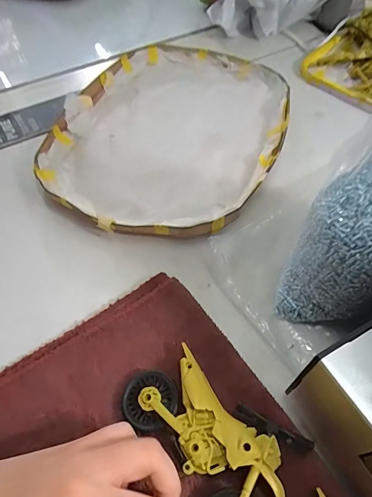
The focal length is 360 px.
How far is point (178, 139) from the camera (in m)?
0.389
